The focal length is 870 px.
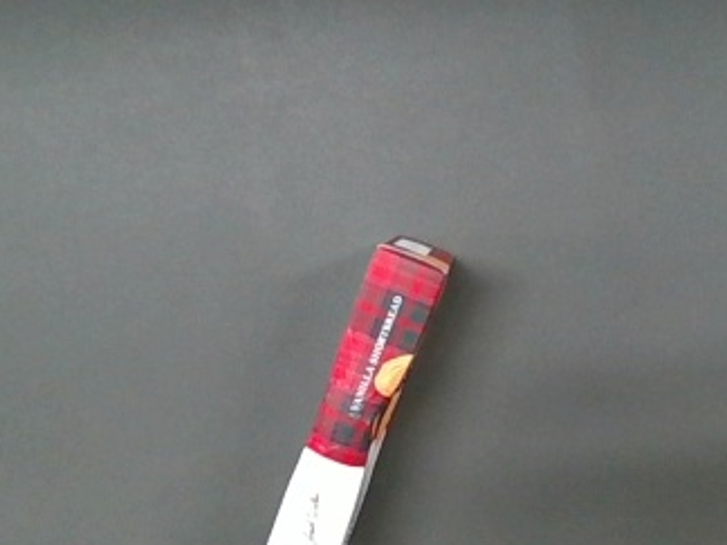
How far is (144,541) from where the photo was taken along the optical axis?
0.592 meters

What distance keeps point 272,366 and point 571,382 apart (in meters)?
0.193

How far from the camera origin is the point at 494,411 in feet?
1.820

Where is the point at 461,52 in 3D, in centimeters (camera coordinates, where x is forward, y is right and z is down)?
(54.1, 6.1, -13.6)

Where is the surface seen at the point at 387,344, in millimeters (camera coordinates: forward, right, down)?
(477, 14, 40)

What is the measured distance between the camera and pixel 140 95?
0.567 meters

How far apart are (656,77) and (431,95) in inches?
5.47

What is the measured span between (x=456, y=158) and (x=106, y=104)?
225mm

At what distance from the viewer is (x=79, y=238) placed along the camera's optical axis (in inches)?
22.75

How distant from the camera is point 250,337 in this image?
22.45 inches

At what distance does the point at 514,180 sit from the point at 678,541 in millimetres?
262

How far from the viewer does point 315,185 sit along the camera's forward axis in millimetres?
558

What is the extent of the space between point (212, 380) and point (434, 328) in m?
0.149

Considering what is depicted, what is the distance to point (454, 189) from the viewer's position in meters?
0.547

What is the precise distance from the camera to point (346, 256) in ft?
1.832

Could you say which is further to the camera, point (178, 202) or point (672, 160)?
point (178, 202)

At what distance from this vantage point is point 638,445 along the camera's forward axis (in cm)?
54.7

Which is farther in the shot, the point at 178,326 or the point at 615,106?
the point at 178,326

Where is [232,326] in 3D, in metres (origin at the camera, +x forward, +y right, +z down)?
(0.571, -0.084, 0.035)

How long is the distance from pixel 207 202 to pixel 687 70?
31.2 centimetres
